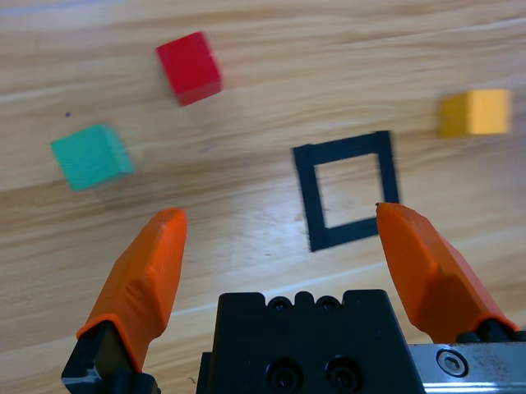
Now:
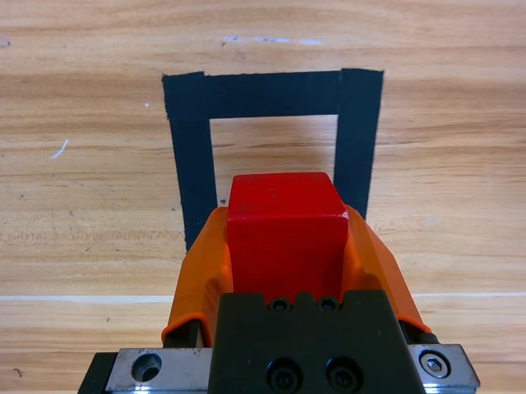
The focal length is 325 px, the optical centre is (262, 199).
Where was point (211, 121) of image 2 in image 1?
[314, 166]
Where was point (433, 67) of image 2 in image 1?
[411, 124]
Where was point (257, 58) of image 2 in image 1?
[335, 133]
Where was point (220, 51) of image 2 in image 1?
[317, 133]
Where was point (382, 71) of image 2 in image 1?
[388, 130]
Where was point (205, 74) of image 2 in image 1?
[311, 144]
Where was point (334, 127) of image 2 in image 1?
[377, 159]
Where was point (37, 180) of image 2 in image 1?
[222, 217]
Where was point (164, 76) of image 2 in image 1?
[293, 148]
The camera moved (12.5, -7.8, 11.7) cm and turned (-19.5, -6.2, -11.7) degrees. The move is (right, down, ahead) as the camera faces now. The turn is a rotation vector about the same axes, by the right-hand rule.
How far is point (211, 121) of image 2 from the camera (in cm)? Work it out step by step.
In image 1: (314, 166)
Lens distortion: small
Corrected for the turn = (314, 166) rotated by (19.5, 6.2, 11.7) degrees = (376, 61)
Disparity in x = 376 - 211 = 165 px
Pixels from centre = 376 - 262 = 114 px
Depth = (focal length * move right - pixels from centre * move ahead) / disparity = (325 * 12.5 - 114 * 11.7) / 165 = (4062.5 - 1333.8) / 165 = 2728.7 / 165 = 16.5 cm
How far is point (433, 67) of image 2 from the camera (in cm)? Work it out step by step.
In image 1: (411, 124)
Lens distortion: small
Corrected for the turn = (411, 124) rotated by (19.5, 6.2, 11.7) degrees = (509, 28)
Disparity in x = 509 - 433 = 76 px
Pixels from centre = 509 - 262 = 247 px
Depth = (focal length * move right - pixels from centre * move ahead) / disparity = (325 * 12.5 - 247 * 11.7) / 76 = (4062.5 - 2889.9) / 76 = 1172.6 / 76 = 15.4 cm
